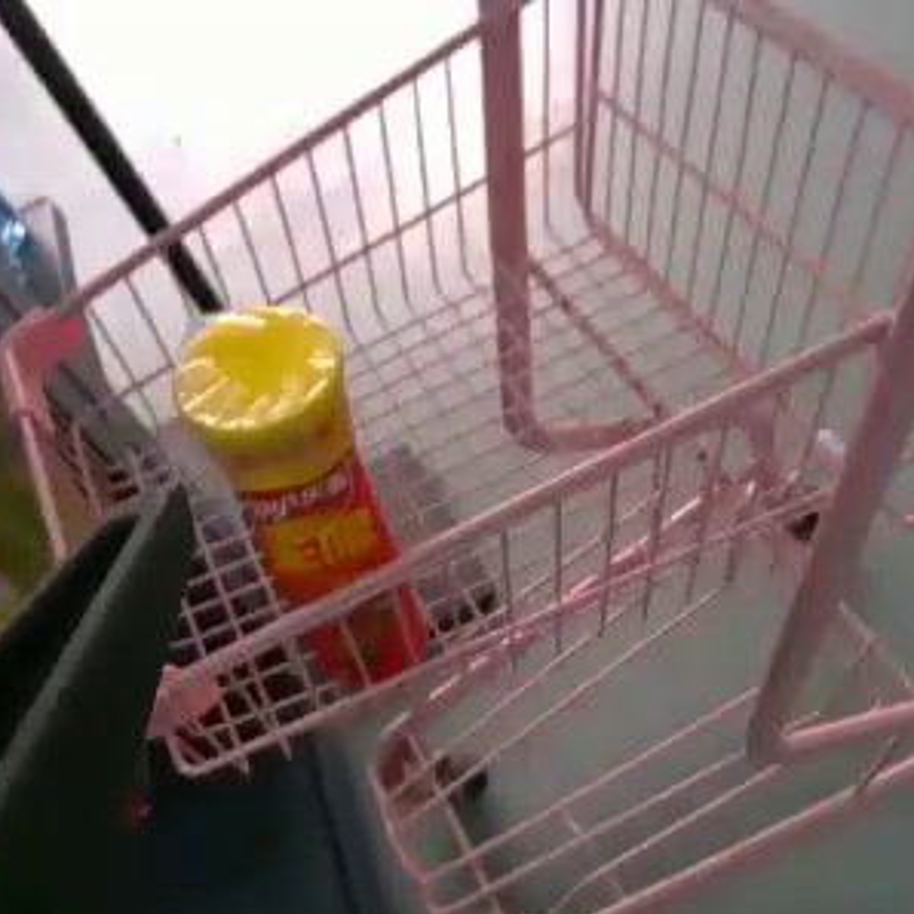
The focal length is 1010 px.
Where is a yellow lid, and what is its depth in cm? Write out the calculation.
Pixel: (259, 378)
Endpoints: (176, 380), (341, 380)
Size in the image = 341 - 176 = 165 px
Physical size ≈ 6.8 cm
Depth = focal length * physical size / size in the image = 1010 * 6.8 / 165 = 41.6 cm
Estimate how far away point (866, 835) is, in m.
1.01
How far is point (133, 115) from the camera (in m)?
2.00
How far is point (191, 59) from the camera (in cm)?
207.1
